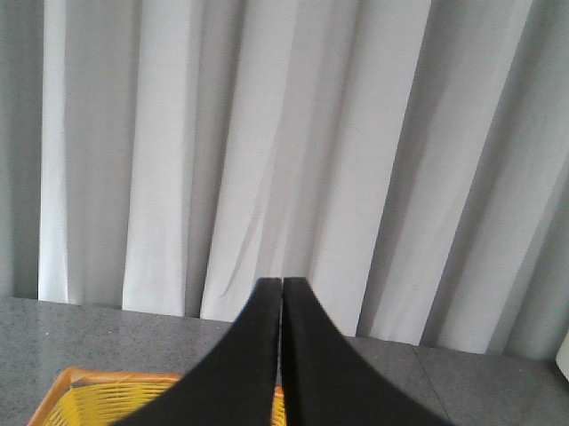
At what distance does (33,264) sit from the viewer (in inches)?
29.33

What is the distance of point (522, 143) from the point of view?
2.286 feet

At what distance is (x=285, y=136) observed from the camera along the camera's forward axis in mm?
652

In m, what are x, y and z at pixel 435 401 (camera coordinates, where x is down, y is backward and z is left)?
(0.308, -0.683, -0.237)

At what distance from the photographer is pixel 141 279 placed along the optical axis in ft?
2.399

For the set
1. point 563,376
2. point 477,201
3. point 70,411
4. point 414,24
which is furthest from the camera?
point 563,376

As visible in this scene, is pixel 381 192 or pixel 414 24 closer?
pixel 414 24

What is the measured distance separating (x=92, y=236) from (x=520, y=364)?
0.804 meters

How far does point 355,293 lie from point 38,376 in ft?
1.587

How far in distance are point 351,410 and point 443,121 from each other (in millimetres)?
668

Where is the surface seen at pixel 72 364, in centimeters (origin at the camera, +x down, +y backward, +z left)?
(22.4, -61.1, 29.0)

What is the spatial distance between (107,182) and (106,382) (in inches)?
12.20

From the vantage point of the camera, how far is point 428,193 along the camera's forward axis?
701 mm

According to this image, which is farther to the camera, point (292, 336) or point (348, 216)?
point (348, 216)

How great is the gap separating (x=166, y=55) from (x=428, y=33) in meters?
0.374

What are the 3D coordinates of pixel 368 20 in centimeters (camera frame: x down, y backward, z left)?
(-25.5, -61.6, -12.1)

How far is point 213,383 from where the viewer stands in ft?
0.218

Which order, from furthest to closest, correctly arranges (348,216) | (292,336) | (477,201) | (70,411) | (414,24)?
(477,201) > (348,216) > (414,24) > (70,411) > (292,336)

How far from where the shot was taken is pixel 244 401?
0.201 feet

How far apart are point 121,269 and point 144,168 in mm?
198

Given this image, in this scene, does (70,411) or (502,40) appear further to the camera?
(502,40)

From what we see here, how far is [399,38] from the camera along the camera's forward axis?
0.609 meters

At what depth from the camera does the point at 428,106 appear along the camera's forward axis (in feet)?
2.186
